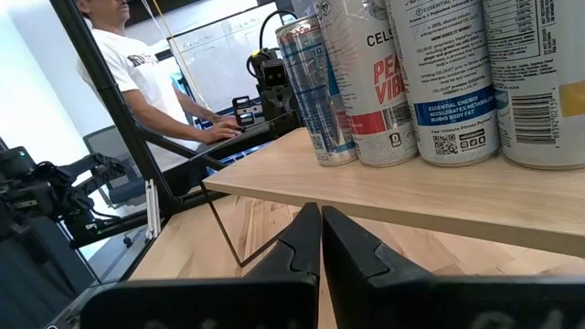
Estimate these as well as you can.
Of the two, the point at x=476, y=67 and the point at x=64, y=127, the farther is the point at x=64, y=127.
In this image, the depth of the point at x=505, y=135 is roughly 182 millimetres.
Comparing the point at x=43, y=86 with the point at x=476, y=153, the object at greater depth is the point at x=43, y=86.
